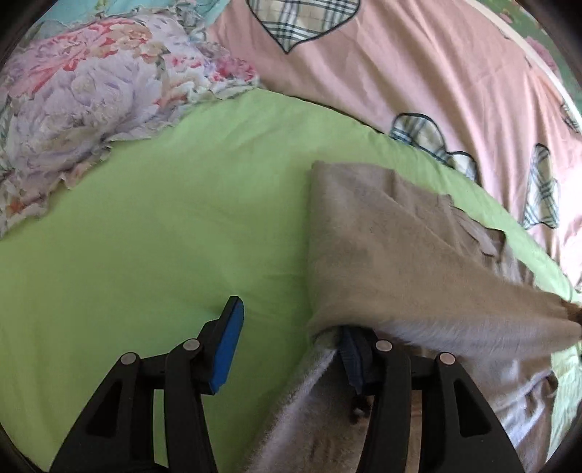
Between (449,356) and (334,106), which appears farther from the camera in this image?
(334,106)

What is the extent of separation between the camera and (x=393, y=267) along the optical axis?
0.113 metres

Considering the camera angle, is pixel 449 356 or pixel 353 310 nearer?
pixel 449 356

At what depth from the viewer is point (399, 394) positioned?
0.162ft

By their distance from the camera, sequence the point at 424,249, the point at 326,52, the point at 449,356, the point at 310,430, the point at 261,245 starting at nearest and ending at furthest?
1. the point at 449,356
2. the point at 310,430
3. the point at 424,249
4. the point at 261,245
5. the point at 326,52

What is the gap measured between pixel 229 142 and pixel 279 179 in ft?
0.259

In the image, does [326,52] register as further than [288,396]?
Yes

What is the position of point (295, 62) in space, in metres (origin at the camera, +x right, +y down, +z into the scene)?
(0.015, -0.290, 0.272)

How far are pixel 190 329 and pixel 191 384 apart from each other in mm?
61

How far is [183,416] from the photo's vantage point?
0.141ft

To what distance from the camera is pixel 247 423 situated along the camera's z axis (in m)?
0.087

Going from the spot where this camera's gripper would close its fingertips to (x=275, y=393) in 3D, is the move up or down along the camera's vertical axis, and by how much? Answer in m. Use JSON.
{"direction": "down", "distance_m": 0.044}

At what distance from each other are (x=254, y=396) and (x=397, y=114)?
393 mm

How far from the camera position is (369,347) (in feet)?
0.254

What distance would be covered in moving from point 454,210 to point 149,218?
34.3 centimetres

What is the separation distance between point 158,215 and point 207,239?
4.9cm

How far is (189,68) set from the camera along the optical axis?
0.778 ft

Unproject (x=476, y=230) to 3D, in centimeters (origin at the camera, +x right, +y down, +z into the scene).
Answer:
(27.0, -2.0, 23.5)

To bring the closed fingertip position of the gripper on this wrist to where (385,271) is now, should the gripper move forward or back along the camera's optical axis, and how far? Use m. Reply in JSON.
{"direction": "back", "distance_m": 0.021}

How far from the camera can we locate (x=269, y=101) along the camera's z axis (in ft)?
0.938

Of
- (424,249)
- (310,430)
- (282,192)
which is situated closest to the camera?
(310,430)

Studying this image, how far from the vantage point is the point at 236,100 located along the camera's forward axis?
28.0 centimetres

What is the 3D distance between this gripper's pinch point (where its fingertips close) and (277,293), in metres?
0.010

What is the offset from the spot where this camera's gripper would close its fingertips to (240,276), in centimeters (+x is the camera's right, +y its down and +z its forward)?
(-2.9, -1.5, 0.9)

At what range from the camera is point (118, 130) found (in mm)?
187

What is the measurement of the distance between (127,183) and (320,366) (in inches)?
8.33

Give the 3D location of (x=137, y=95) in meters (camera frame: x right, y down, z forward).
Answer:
(-0.181, -0.182, 0.184)
